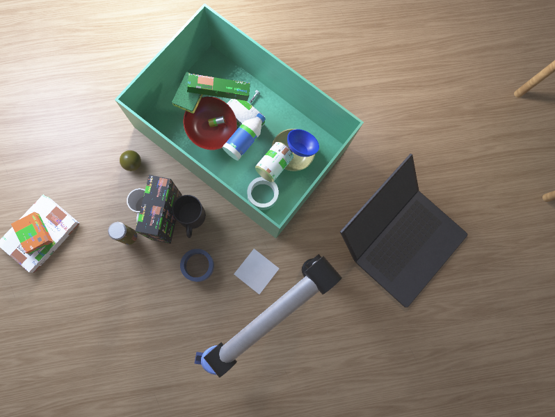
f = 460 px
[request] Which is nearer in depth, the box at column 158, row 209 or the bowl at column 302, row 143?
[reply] box
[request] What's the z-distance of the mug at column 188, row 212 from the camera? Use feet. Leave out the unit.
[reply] 4.8
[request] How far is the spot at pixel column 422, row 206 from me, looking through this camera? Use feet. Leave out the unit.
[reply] 4.9
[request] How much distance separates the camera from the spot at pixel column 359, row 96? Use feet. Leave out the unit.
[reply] 5.2
